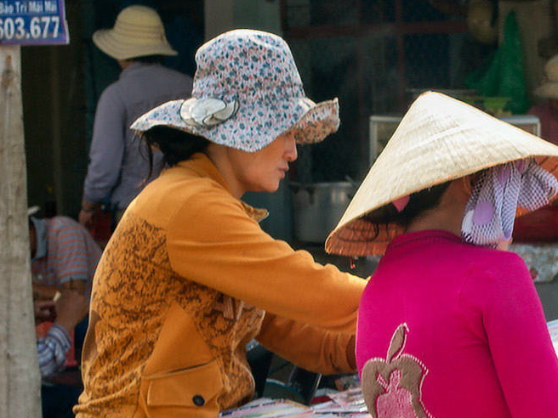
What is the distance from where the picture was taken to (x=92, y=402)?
2.65m

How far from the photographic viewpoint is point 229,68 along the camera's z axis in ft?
8.49

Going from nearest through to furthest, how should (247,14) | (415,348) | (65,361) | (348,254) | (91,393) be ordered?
(415,348), (348,254), (91,393), (65,361), (247,14)

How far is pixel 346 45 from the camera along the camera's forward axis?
8164 millimetres

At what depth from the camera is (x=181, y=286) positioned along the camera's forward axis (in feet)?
8.41

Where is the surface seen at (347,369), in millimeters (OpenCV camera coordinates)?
(182, 429, 2907)

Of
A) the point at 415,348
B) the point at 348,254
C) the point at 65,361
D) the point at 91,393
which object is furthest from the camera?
the point at 65,361

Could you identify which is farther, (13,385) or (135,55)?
(135,55)

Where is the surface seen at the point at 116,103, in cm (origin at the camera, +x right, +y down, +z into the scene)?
(-98, -64, 671)

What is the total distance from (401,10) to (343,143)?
1.05 meters

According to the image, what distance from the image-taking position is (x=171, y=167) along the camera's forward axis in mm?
2679

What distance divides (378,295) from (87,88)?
8573mm

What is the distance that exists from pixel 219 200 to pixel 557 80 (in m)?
4.88

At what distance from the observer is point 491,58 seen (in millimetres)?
7995

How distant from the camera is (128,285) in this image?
2.59m

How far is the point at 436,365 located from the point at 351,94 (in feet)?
21.0

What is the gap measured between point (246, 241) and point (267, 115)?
1.02ft

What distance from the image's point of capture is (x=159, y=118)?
2.62 metres

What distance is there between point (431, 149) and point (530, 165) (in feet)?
0.62

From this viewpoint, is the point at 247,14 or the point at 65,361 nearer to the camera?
the point at 65,361

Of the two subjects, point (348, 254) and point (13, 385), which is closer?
point (348, 254)

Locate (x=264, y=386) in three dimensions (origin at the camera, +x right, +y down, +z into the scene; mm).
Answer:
(-43, 549, 3383)

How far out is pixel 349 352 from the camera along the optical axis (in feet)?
9.25
